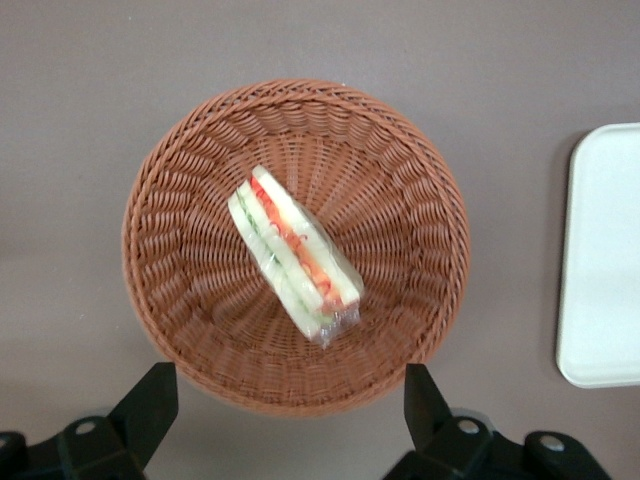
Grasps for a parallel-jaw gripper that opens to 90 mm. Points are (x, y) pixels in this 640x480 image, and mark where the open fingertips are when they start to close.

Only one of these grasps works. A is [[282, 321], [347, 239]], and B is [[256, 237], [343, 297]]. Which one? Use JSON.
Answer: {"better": "A", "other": "finger_hits_object"}

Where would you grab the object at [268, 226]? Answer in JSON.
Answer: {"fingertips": [[262, 301], [340, 232]]}

